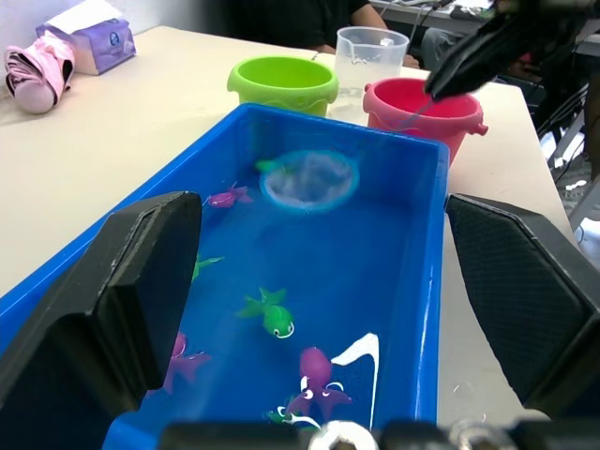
<question>Is the point at (152, 327) nearer to the camera than the point at (326, 252), or the other way round? Reply in plain English.</question>
<answer>The point at (152, 327), by the look of it.</answer>
<question>Is the point at (320, 18) nearer to the camera than the point at (432, 351), or the other way round? Reply in plain English.</question>
<answer>The point at (432, 351), by the look of it.</answer>
<question>Is the point at (483, 204) nearer to the camera than the point at (460, 132), or the other way round? Reply in plain English.</question>
<answer>The point at (483, 204), by the look of it.</answer>
<question>The point at (320, 18) is how far from the point at (306, 150) (millimeters)? Reply in plain English.</question>
<answer>About 738 millimeters, straight-line.</answer>
<question>Please compute the straight-line distance between the point at (460, 132) and the point at (483, 204). (in millimeters) Reply in plain English.</question>
<answer>About 260 millimeters apart.</answer>
<question>What's the distance between the point at (152, 327) and the point at (432, 351) (millimeters)? Reply in plain English.</question>
<answer>131 millimeters</answer>
<question>What's the range from the camera to the point at (306, 150) (millimeters)? Reply in plain English.</question>
<answer>It's 339 millimeters away.</answer>
